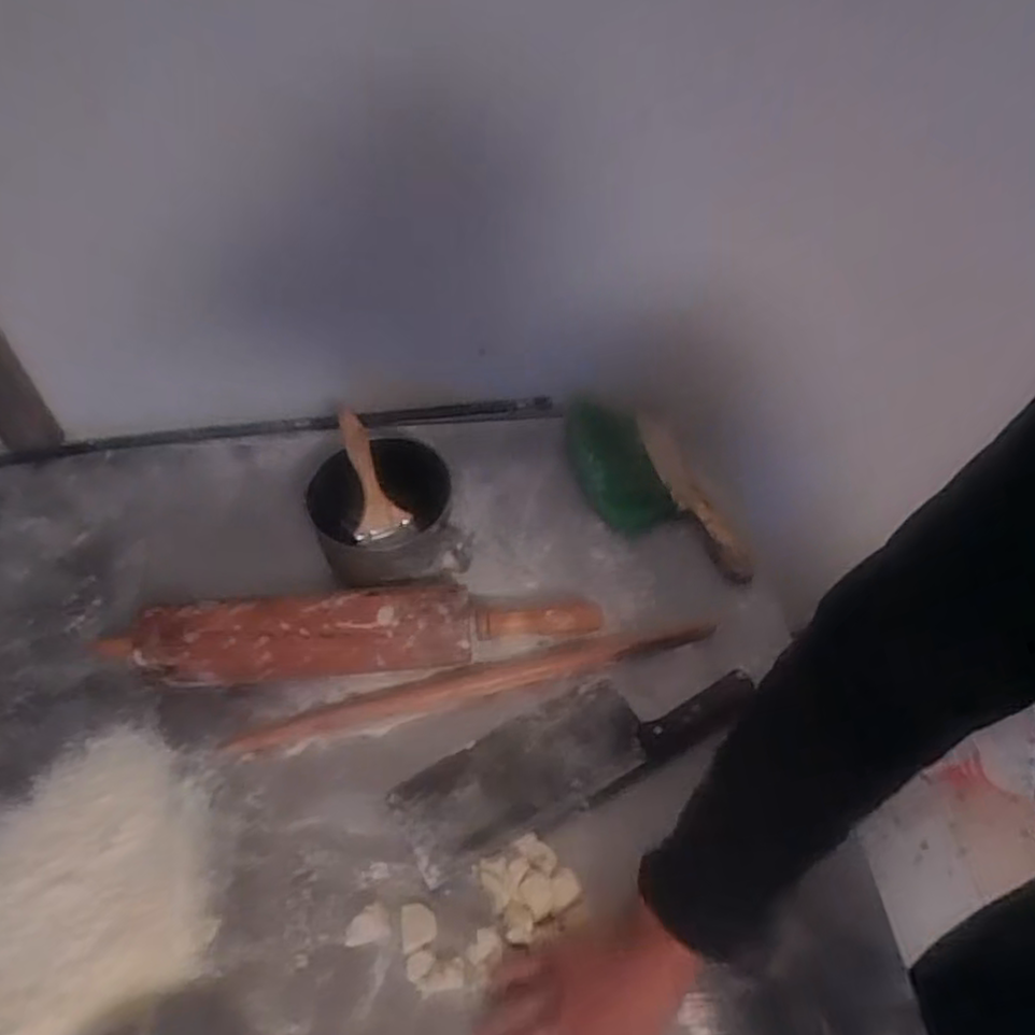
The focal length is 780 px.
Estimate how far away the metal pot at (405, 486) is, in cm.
79.3
